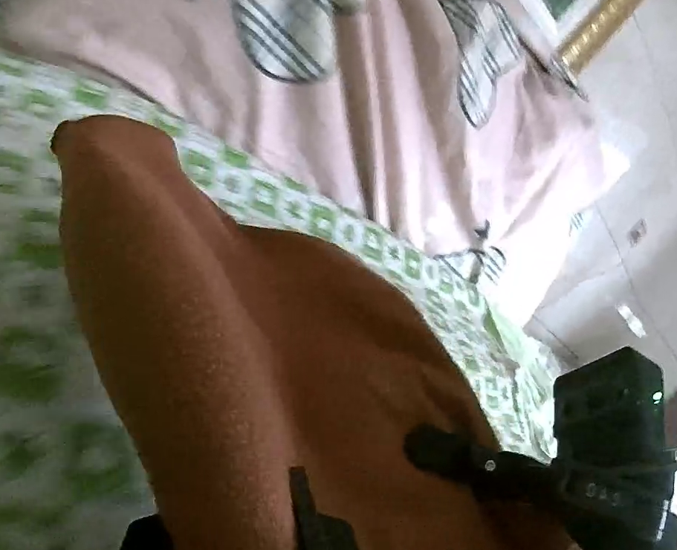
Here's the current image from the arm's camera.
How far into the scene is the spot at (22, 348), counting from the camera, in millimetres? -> 178 mm
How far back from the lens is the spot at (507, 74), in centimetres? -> 66 cm
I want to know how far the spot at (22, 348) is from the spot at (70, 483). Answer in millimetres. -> 72 mm
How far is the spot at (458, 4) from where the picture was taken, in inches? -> 21 in
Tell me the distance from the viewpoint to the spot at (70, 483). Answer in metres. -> 0.15 m
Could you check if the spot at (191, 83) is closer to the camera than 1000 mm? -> yep
